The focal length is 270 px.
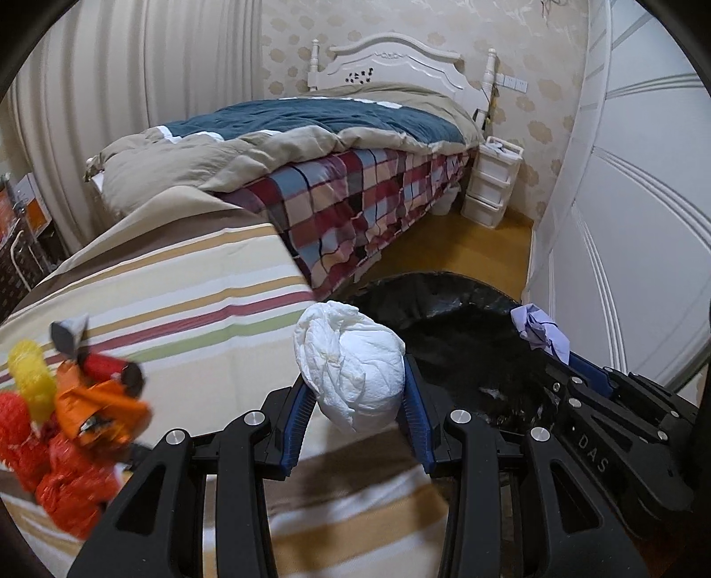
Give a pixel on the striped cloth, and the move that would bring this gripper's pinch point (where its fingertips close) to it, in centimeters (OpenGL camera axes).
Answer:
(187, 289), offset (-14.9, 4.3, -7.7)

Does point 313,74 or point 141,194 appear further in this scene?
point 313,74

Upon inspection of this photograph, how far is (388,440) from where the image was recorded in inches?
5.36

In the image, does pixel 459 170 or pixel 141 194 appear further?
pixel 459 170

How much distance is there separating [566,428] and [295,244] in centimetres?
53.2

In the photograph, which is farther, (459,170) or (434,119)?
(459,170)

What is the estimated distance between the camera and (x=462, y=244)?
1.46 meters

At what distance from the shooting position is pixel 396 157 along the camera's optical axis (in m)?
0.75

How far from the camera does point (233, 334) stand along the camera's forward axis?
0.587ft

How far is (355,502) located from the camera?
110 mm

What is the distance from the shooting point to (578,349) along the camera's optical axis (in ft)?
1.35

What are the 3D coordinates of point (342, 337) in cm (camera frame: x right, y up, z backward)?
(-0.6, -1.5, -10.7)

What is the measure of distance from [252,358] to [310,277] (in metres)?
0.46

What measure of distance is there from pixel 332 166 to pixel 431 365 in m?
0.45

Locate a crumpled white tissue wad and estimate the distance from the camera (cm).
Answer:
[351, 369], 9.6 cm

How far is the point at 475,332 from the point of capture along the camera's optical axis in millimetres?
358

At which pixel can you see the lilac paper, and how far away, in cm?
[540, 331], 14.8 cm

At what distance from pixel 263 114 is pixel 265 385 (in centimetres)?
125.4

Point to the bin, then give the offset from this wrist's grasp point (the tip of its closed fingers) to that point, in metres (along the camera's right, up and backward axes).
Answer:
(467, 320), offset (0.154, 0.004, -0.229)

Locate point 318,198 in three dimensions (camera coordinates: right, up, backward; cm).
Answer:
(-8.0, 20.8, -53.9)

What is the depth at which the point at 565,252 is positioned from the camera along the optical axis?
2.358ft
